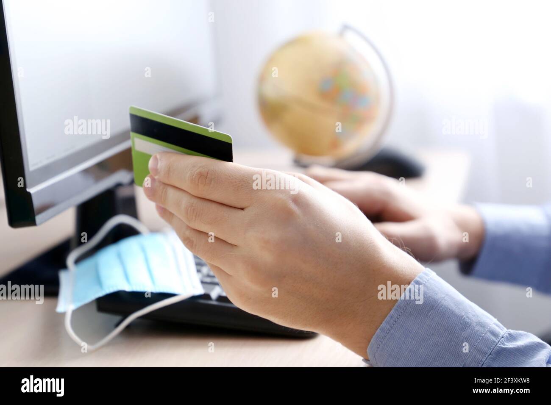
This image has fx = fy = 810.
Input: So how far away from us is the black keyboard at x=196, y=309 in this picture, in centimetres? Use a full sentence.
Output: Seen from the camera, the black keyboard at x=196, y=309 lies at a depth of 77.7 cm.
Input: Estimate depth: pixel x=291, y=125. Give it in centimetres. Use a full sentence.
Output: Along the camera's viewing axis, pixel x=291, y=125 is 117.9 cm out.
Input: The shirt cuff at x=433, y=328 to the black keyboard at x=196, y=309, how far, in centimetres? Use a full sentence.
Output: The 3D distance between the shirt cuff at x=433, y=328 and the black keyboard at x=196, y=309 comes to 22.5 cm.
Input: what's the real distance pixel x=291, y=125 to the globe at x=321, y=95
Give it in centimetres. Use a full sentence.
Output: The segment joining pixel x=291, y=125 and the globe at x=321, y=95 has a length of 6.8 cm.
Input: If I'm looking through this camera, how far away is the globe at x=321, y=95, in centimetres? Use a full sentence.
Output: The distance from the camera to the globe at x=321, y=95 is 114.1 cm.
Input: Give the depth of the shirt cuff at x=433, y=328 relative to the camera. Give it in centimetres. Use a full sentence.
Output: By my estimate, the shirt cuff at x=433, y=328 is 70.5 cm from the camera.
